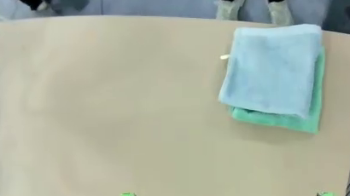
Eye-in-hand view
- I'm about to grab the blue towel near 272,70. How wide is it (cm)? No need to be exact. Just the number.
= 17
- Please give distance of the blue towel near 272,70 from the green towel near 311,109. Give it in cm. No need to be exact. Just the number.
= 11
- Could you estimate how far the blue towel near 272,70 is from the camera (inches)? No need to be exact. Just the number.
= 23
